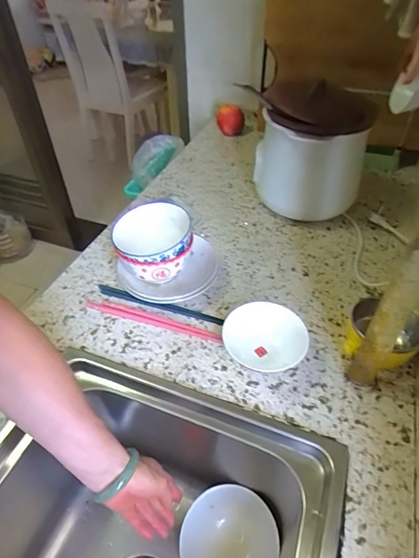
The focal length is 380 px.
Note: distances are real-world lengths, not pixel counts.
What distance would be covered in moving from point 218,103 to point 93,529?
109.1 centimetres

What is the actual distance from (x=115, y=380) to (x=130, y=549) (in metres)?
0.26

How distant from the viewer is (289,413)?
18.81 inches

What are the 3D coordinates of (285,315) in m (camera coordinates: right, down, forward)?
(0.106, 0.052, 0.525)

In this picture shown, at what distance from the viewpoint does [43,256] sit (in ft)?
6.23

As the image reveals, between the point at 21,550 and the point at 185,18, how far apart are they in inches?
46.83

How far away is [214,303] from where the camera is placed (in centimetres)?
61.5

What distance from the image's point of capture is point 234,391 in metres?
0.50

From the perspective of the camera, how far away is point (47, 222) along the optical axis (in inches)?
70.89

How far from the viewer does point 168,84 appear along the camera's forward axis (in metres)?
2.25

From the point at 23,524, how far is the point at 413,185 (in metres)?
1.02

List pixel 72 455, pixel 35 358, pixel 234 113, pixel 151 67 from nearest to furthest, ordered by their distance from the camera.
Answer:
pixel 35 358 < pixel 72 455 < pixel 234 113 < pixel 151 67

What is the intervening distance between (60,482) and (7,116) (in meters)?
1.41

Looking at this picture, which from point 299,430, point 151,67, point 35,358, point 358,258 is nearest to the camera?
point 35,358

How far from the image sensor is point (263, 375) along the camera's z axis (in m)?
0.52

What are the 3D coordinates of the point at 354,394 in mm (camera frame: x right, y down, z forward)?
(192, 152, 496)

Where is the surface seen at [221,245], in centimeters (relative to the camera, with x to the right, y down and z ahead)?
(2.4, -6.3, 71.5)

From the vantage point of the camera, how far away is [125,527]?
564 millimetres

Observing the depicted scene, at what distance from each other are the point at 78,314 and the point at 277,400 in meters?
0.33

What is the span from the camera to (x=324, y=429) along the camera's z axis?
0.46m

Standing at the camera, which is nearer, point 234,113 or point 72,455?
point 72,455

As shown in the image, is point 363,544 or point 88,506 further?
point 88,506

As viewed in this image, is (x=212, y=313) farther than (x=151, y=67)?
No
